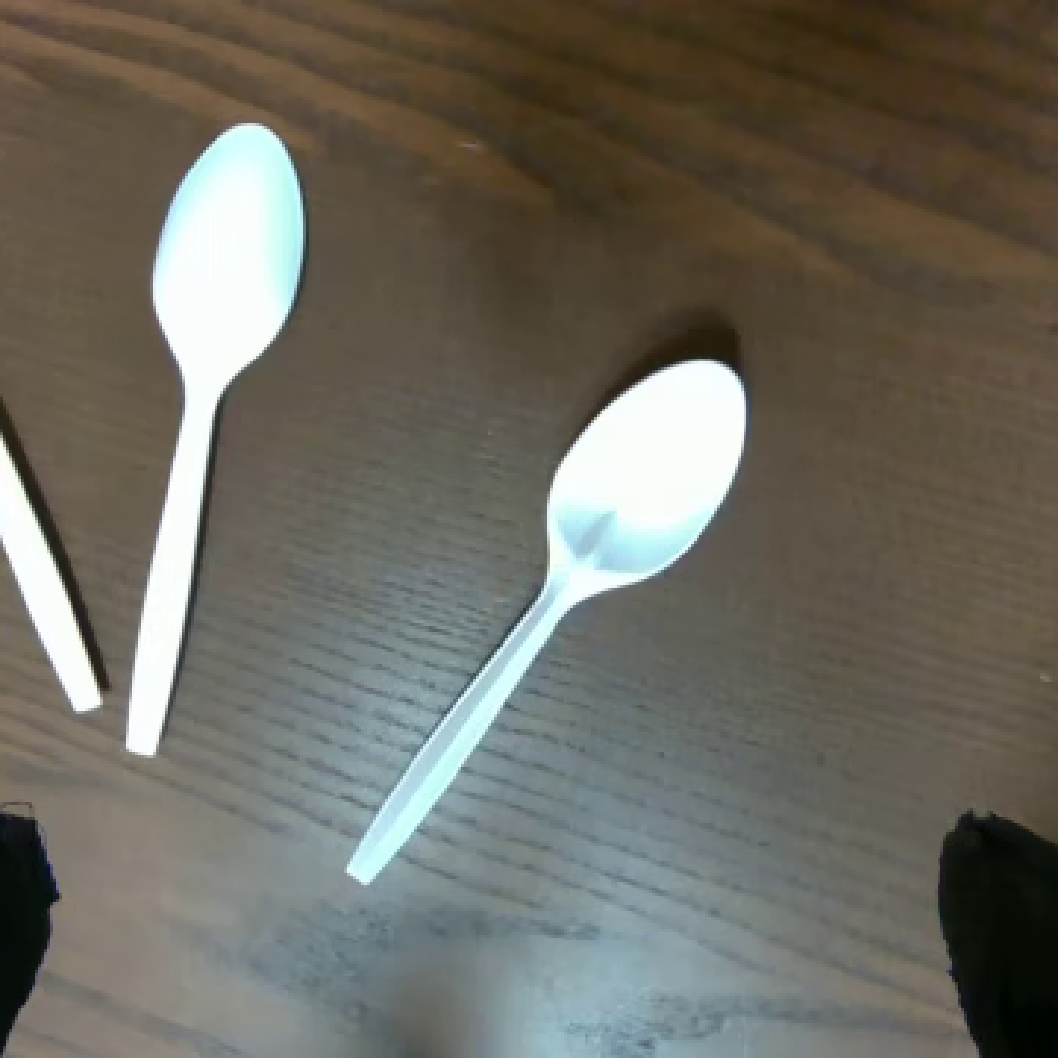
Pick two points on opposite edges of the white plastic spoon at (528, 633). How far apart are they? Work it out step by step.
Physical size ≈ 16.8 cm
Edge pixels: (351, 871), (728, 368)
Apparent size = √((728 - 351)² + (871 - 368)²) = 629 px
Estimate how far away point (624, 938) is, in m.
0.26
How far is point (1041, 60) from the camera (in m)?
0.22
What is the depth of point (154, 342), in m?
0.25
